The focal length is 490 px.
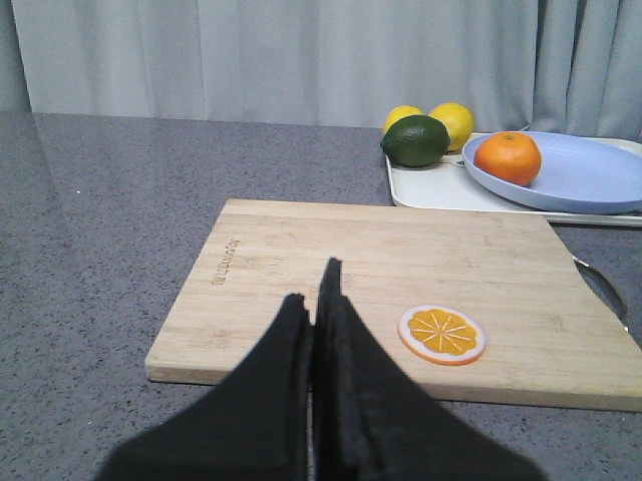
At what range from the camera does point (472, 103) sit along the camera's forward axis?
0.792 meters

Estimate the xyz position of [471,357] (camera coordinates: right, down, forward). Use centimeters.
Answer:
(9.7, 9.0, 32.1)

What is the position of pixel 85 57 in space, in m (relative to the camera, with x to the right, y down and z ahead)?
(-0.372, -0.253, 0.781)

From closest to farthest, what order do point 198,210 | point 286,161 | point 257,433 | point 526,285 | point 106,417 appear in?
point 257,433
point 106,417
point 526,285
point 198,210
point 286,161

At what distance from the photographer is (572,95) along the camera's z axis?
0.776 m

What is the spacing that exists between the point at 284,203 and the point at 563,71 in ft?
1.688

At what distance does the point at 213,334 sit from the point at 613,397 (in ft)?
0.848

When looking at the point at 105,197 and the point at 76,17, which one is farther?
the point at 76,17

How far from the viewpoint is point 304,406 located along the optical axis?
0.087 metres

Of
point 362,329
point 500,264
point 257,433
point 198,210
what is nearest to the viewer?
point 257,433

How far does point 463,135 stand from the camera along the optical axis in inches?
26.80

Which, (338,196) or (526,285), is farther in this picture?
(338,196)

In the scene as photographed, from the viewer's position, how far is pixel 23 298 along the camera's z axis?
0.395m

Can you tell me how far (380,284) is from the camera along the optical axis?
39.6 cm

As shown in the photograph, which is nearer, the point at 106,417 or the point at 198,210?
the point at 106,417

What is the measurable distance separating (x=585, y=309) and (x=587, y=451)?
4.74 inches

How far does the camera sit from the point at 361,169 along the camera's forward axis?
0.651 metres

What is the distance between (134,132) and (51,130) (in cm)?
12.6

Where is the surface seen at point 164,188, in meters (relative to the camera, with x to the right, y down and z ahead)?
(-0.186, -0.035, 0.582)

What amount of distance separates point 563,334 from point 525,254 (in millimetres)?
106

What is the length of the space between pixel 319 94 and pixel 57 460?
25.08 inches

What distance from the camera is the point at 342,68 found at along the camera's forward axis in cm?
77.4

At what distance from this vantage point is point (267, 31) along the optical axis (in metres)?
0.750
